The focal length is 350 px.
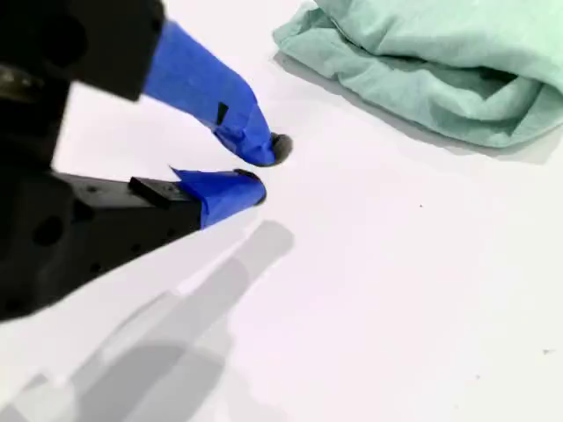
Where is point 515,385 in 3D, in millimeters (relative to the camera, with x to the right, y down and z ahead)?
(54, 40, 80)

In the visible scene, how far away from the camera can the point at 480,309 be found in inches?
3.64

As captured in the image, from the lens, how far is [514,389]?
0.08 meters

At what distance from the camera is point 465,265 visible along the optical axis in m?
0.10

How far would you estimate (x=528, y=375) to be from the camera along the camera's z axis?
81 mm

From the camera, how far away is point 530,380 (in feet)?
0.26

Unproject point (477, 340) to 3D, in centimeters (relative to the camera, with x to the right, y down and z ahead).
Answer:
(4.9, 3.2, 8.8)

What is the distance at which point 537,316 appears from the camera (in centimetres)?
8.7

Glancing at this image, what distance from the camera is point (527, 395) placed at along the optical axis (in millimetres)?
79

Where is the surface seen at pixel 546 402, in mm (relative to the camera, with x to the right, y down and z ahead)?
(58, 41, 76)

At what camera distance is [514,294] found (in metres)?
0.09

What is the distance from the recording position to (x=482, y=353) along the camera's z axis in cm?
8.6
